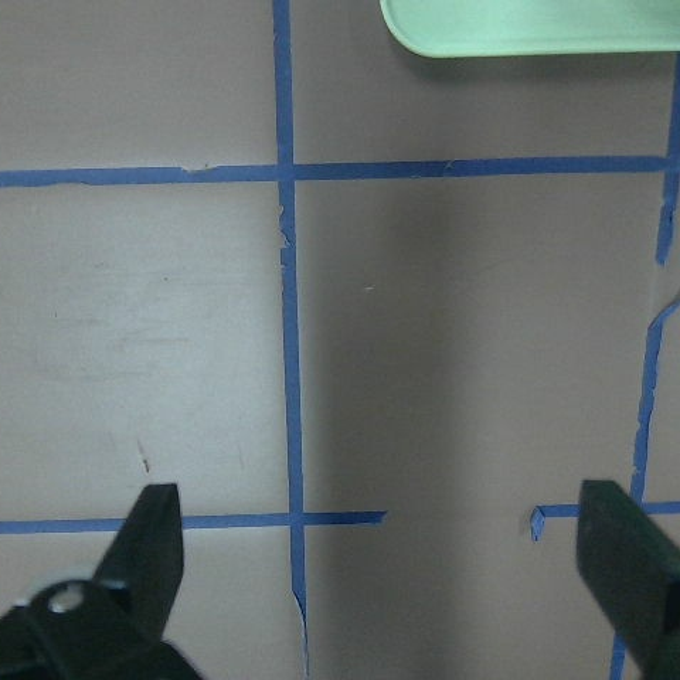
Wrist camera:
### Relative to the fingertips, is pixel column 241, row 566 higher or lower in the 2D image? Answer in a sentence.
Pixel column 241, row 566 is lower in the 2D image.

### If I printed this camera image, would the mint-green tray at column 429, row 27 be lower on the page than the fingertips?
No.

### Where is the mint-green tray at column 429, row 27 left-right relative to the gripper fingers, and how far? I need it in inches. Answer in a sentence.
The lateral move that lines the hand up with the mint-green tray at column 429, row 27 is 1.6 inches to the right.

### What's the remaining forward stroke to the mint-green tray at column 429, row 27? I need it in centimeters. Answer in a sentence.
The along-axis distance from the fingertips to the mint-green tray at column 429, row 27 works out to 26.7 centimeters.

